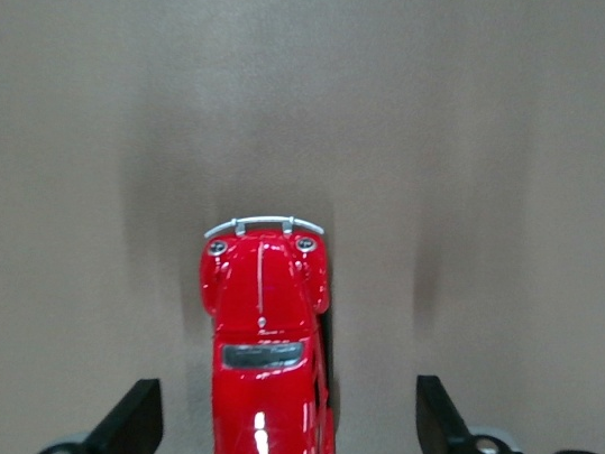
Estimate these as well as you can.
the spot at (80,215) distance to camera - 167 millimetres.
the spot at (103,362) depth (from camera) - 175 millimetres.
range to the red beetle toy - 145 millimetres.
